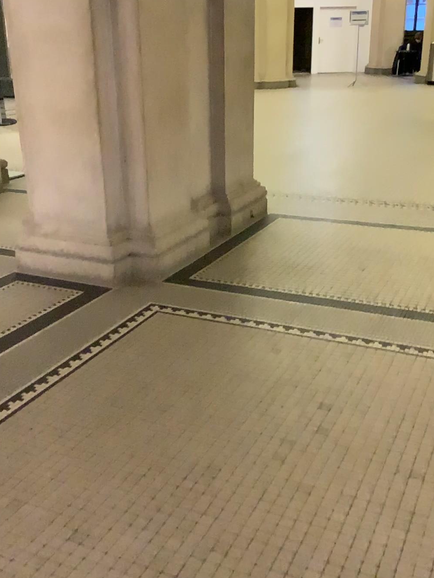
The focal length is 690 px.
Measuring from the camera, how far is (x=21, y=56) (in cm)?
388

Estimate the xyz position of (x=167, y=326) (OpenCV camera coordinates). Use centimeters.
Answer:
(-25, 19, 343)

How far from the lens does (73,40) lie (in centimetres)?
370

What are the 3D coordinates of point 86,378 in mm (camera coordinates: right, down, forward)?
(-553, 380, 2916)

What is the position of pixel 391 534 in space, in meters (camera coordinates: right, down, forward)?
(0.51, 0.71, 1.98)

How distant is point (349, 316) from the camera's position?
350 centimetres

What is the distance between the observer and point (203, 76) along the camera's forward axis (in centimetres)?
448

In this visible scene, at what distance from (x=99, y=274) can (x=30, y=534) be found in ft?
7.06

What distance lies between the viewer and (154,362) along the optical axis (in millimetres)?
3057

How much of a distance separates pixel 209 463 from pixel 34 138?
248cm

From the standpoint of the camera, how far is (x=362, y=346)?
10.4 ft

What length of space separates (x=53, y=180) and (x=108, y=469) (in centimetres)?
222

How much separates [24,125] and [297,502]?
9.46ft

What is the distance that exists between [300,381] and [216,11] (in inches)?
110

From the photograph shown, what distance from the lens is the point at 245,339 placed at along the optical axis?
327cm

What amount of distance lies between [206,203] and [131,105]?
3.69 feet

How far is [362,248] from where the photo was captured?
4554 millimetres

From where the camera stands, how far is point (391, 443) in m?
2.43
